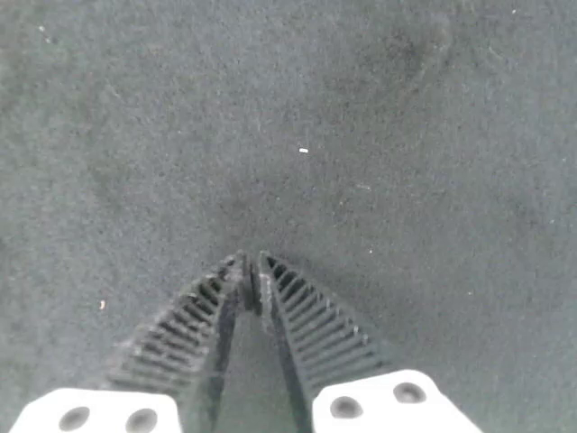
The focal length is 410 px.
* **pixel x=243, y=149 distance from lens:** 12.7 centimetres
* **depth at pixel x=309, y=154:** 13.2 centimetres
* **pixel x=243, y=149 to pixel x=439, y=49 straight line:** 7.4 centimetres
* **line length pixel x=352, y=24 to pixel x=322, y=220:** 6.3 centimetres
* **front-most of pixel x=79, y=153, pixel x=540, y=190:** pixel x=79, y=153
* **estimated 3D distance, pixel x=540, y=190 to pixel x=309, y=154:** 8.8 centimetres
* **sensor-to-pixel x=352, y=24 distance:** 13.0 centimetres
* **depth to pixel x=322, y=220:** 13.5 centimetres
